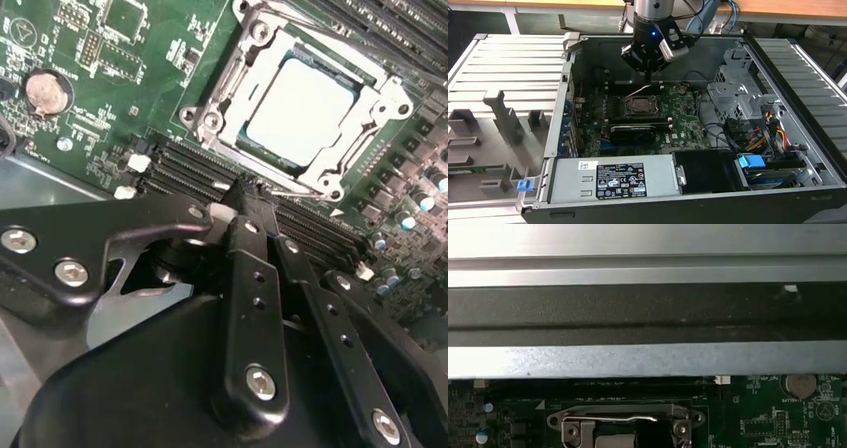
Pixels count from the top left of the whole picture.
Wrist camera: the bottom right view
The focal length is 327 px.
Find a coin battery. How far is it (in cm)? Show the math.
Pixel: (799, 386)
Endpoints: (785, 386), (816, 386)
Size in the image = 816 - 785 = 31 px
Real size: about 2.0 cm
Distance from the camera = focal length * real size / size in the image = 327 * 2.0 / 31 = 21.1 cm
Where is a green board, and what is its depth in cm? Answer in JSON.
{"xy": [766, 429], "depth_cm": 21.3}
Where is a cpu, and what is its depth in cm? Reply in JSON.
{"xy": [610, 443], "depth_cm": 20.3}
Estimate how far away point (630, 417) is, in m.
0.208
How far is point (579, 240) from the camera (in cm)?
24.2
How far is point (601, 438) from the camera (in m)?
0.205
